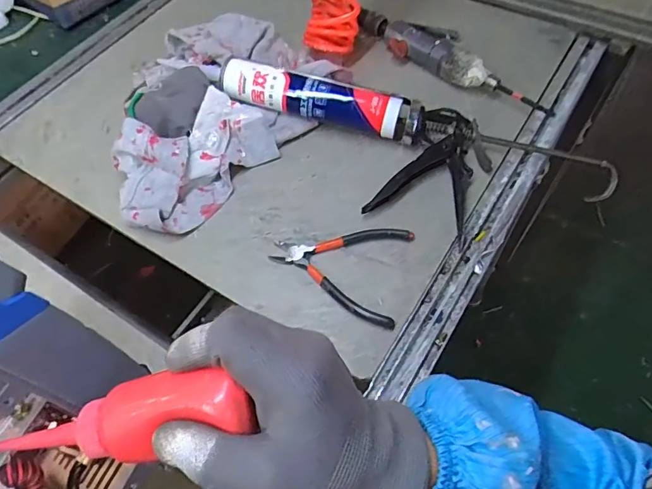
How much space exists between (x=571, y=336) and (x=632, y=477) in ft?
3.67

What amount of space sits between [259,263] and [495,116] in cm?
38.3

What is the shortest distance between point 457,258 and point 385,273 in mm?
79

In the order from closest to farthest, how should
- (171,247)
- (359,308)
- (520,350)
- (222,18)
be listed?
(359,308), (171,247), (222,18), (520,350)

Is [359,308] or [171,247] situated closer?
[359,308]

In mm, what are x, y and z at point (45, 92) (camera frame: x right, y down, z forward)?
(-416, -225, 698)

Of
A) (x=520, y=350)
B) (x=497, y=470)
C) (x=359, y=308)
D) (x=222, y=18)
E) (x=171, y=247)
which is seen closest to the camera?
(x=497, y=470)

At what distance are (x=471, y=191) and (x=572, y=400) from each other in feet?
3.12

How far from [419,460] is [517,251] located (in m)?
1.14

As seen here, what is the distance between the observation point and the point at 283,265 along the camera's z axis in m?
0.51

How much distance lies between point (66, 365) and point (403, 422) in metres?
0.20

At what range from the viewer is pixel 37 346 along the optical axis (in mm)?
270

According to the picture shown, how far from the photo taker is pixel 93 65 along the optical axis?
721 mm

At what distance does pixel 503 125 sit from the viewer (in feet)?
2.08

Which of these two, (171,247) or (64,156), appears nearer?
(171,247)

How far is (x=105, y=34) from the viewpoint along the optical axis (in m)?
0.77

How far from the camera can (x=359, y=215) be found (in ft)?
1.77

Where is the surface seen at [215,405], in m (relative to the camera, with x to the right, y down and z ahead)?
(-0.052, 0.076, 0.222)

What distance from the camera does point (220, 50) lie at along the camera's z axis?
0.66m

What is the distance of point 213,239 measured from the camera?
21.20 inches

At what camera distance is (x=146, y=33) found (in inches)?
29.85

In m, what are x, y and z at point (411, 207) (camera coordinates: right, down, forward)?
(0.099, -0.043, 0.544)

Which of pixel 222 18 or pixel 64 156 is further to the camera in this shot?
pixel 222 18
